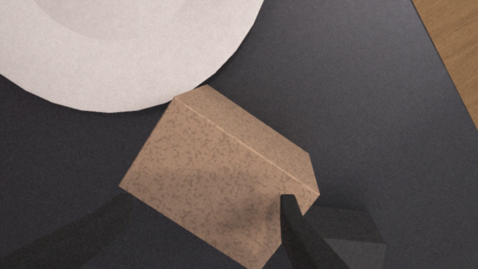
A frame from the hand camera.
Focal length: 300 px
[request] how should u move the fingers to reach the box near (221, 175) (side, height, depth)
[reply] right 7 mm, up 15 mm and forward 11 mm
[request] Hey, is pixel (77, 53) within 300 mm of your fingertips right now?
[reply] yes
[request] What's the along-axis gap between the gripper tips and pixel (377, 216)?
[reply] around 86 mm
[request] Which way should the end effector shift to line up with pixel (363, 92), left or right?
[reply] right
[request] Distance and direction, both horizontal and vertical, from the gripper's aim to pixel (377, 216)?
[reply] right 128 mm and down 50 mm
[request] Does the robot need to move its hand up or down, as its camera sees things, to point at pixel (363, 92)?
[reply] up
